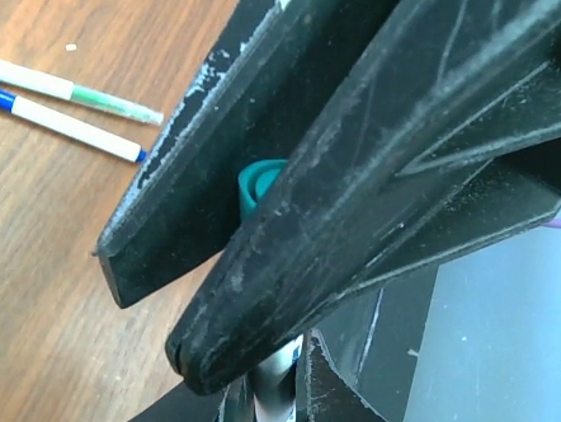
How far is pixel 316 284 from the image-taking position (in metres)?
0.07

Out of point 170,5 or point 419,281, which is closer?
point 170,5

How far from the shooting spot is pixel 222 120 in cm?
7.2

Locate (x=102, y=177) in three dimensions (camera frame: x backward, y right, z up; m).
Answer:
(-0.287, -0.101, 0.019)

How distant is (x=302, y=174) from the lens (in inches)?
2.43

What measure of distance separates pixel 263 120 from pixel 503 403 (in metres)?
0.43

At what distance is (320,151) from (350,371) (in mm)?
298

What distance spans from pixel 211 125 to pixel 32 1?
28.3cm

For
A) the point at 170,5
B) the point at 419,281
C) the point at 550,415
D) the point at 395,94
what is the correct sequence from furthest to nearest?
the point at 550,415, the point at 419,281, the point at 170,5, the point at 395,94

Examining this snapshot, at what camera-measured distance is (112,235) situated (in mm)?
74

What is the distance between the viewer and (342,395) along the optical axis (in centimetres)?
8.8

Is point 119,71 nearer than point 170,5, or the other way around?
point 119,71

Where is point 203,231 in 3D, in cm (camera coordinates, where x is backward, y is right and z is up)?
(-8.9, -1.4, -0.4)

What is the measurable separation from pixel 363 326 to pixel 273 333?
0.29 meters

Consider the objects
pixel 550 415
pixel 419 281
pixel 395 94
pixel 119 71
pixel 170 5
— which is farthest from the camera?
pixel 550 415

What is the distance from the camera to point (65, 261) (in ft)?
0.86

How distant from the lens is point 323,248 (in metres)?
0.07

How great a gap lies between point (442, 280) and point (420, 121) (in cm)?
38.1

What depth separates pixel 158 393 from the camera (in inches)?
10.49

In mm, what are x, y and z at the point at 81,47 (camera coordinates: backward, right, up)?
(-305, -117, 96)

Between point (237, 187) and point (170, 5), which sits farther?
point (170, 5)

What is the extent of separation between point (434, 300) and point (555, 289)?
0.20 meters

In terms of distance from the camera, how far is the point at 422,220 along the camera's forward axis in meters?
0.09
